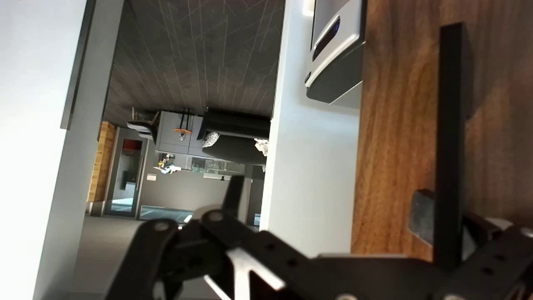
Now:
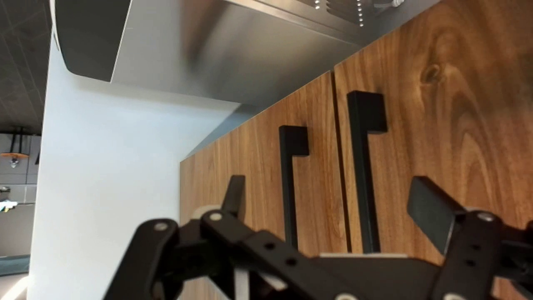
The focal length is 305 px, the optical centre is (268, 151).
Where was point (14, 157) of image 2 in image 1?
[182, 132]
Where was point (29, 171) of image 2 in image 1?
[191, 144]
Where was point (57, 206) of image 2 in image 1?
[281, 190]
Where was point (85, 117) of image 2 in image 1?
[301, 126]
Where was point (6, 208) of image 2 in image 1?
[171, 171]
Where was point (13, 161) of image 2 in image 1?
[181, 136]
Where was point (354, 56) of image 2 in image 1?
out of view
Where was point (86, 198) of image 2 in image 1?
[298, 186]
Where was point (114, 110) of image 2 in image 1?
[319, 122]
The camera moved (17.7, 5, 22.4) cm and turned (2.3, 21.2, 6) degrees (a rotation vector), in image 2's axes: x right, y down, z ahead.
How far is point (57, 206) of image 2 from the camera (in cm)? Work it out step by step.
Same point in image 1: (281, 190)
Lens distortion: small
Corrected for the turn = (281, 190) rotated by (-2.3, -21.2, -6) degrees = (169, 210)
Parallax in x = 169 - 57 = 112 px
Pixels from centre = 169 - 268 = -99 px
Depth = (focal length * move right - pixels from centre * move ahead) / parallax = (305 * 17.7 - (-99) * 22.4) / 112 = (5398.5 - (-2217.6)) / 112 = 7616.1 / 112 = 68.0 cm
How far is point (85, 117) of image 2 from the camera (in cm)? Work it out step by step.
Same point in image 1: (301, 126)
Lens distortion: small
Corrected for the turn = (301, 126) rotated by (-2.3, -21.2, -6) degrees = (184, 141)
Parallax in x = 184 - 85 = 99 px
Pixels from centre = 184 - 268 = -84 px
Depth = (focal length * move right - pixels from centre * move ahead) / parallax = (305 * 17.7 - (-84) * 22.4) / 99 = (5398.5 - (-1881.6)) / 99 = 7280.1 / 99 = 73.5 cm
